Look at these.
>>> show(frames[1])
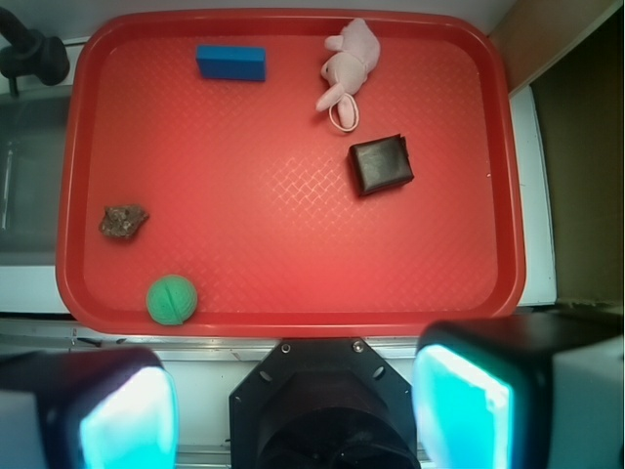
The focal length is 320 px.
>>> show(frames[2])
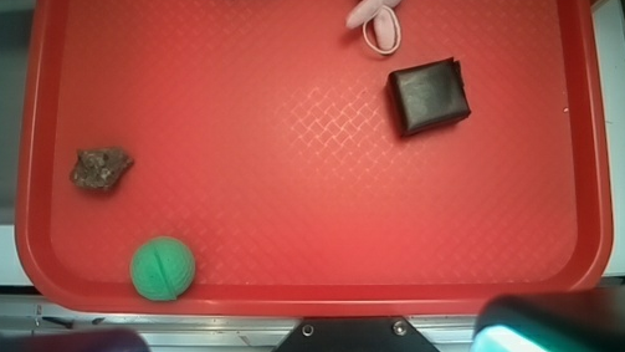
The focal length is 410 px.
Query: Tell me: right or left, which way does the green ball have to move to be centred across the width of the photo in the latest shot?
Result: right
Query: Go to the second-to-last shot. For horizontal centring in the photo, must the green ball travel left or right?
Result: right
